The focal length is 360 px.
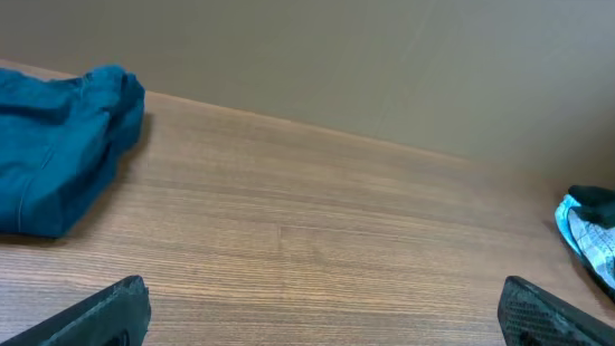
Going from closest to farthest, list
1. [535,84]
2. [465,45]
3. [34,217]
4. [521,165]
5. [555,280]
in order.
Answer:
[34,217] < [555,280] < [465,45] < [535,84] < [521,165]

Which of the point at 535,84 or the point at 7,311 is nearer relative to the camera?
the point at 7,311

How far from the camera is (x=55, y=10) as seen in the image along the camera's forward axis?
1.671 feet

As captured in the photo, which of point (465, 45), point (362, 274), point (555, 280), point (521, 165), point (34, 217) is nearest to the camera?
point (34, 217)

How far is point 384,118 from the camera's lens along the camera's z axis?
654 millimetres

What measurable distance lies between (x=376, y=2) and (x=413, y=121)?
0.224 meters

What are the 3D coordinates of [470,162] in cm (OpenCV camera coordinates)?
(32.6, -2.1, 70.8)

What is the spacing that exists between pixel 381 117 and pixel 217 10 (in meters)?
0.323

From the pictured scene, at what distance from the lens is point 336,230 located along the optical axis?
41.1 centimetres

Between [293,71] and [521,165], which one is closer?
[293,71]

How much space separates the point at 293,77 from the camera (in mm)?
594

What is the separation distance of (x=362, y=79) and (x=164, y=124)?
32.0 cm

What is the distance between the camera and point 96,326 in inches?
3.05

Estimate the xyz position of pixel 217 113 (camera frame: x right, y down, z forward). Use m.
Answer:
(-0.140, -0.094, 0.577)

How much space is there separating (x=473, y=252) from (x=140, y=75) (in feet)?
1.783

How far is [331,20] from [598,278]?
1.706 feet

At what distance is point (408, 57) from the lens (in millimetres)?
592

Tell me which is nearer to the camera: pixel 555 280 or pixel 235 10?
pixel 555 280

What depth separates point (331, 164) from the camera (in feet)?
1.774

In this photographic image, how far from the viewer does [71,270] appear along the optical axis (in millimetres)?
282

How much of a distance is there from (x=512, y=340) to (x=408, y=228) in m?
0.375

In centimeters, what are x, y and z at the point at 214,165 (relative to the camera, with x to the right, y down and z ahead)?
(-11.4, -0.9, 45.3)

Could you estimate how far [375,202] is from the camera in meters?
0.482
